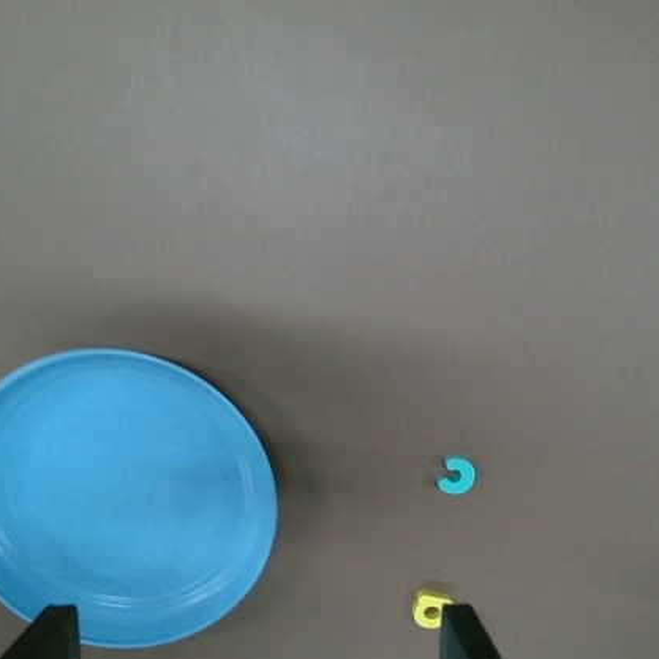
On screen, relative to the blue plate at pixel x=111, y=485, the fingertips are lower.
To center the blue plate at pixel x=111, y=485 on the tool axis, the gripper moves 0.111 metres left and 0.021 metres down.
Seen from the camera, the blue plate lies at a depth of 0.391 metres.
